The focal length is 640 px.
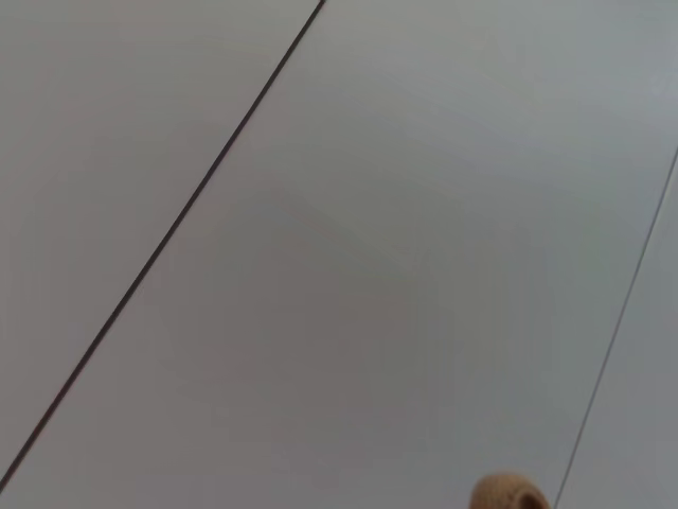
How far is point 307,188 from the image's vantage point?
16.15 inches

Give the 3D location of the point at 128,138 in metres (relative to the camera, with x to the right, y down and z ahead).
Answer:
(-0.112, -0.065, 0.357)

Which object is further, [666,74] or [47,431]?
[666,74]

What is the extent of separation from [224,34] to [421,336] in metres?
0.24

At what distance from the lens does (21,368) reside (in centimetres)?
31.4

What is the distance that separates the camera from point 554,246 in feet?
1.72

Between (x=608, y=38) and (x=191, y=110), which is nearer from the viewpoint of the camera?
(x=191, y=110)

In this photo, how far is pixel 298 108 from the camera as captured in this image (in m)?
0.41

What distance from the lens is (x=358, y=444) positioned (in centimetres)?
41.3

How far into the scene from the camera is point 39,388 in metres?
0.32

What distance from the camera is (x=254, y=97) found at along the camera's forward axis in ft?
1.31

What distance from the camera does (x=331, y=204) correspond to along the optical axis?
41.8 centimetres

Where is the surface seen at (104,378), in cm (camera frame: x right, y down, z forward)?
(-11.7, 6.2, 33.3)

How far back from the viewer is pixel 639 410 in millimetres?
573

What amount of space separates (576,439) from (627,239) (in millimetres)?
179

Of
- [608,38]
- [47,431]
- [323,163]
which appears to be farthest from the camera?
[608,38]

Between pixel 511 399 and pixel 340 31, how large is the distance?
298mm

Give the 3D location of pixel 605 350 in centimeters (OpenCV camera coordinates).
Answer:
(23.1, 7.9, 55.1)

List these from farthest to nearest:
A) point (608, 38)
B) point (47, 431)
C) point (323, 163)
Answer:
1. point (608, 38)
2. point (323, 163)
3. point (47, 431)

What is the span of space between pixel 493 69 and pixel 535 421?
0.28 m

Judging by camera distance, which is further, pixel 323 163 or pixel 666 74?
pixel 666 74

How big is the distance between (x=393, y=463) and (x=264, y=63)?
0.895 feet
